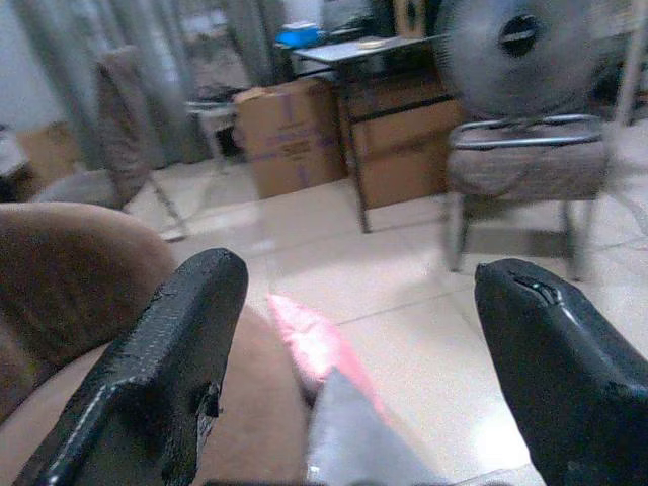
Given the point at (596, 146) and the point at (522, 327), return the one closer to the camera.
the point at (522, 327)
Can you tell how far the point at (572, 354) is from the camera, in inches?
2.6 in
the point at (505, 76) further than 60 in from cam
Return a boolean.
false
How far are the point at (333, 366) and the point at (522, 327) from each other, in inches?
25.7 in
